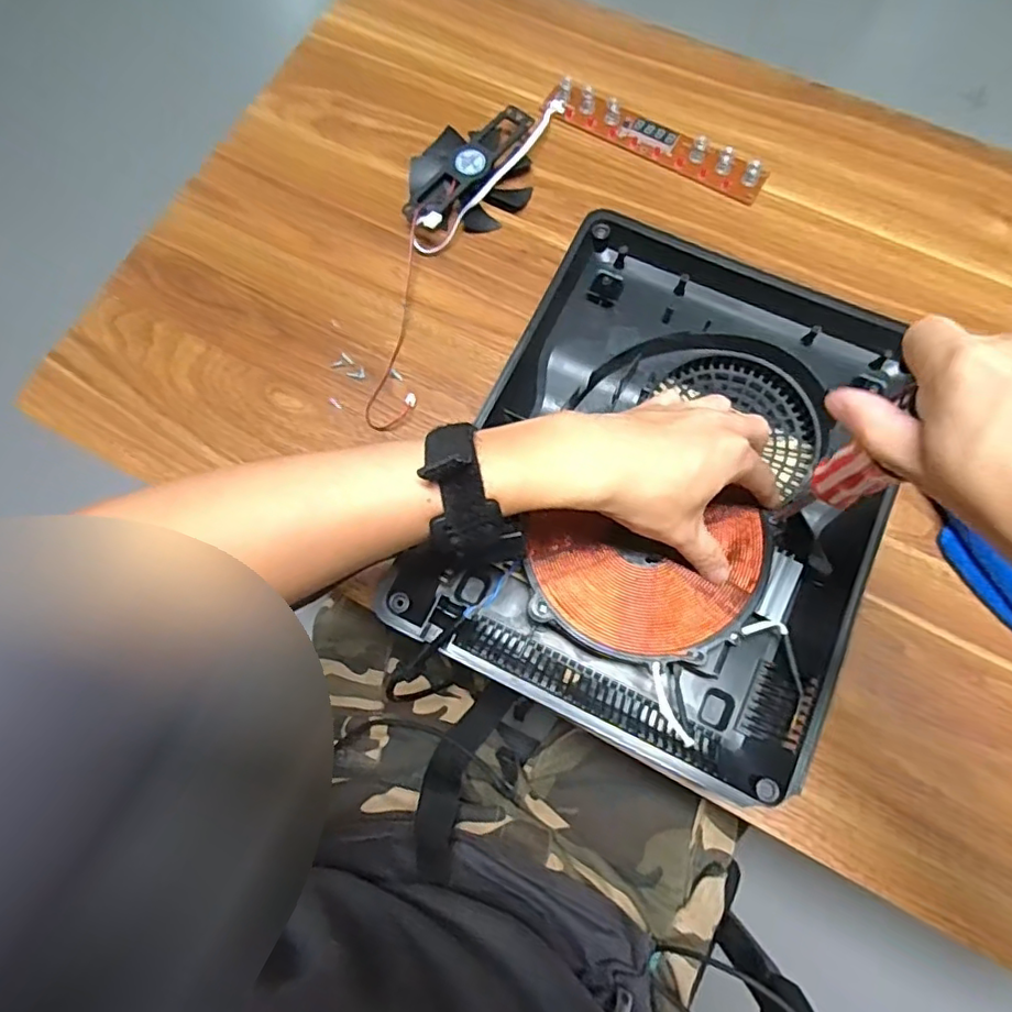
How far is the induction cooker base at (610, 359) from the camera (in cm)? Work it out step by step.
Edges: (818, 291), (581, 729)
Real size ~ 34.5 cm
Size in the image = sqrt((818 - 581)**2 + (729 - 291)**2) = 498 px
Focal length ~ 630 px
Depth = focal length * real size / size in the image = 630 * 34.5 / 498 = 43.6 cm
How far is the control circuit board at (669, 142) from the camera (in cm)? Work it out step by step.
Edges: (550, 93), (761, 187)
Real size ~ 20.3 cm
Size in the image = sqrt((761 - 550)**2 + (187 - 93)**2) = 231 px
Depth = focal length * real size / size in the image = 630 * 20.3 / 231 = 55.4 cm
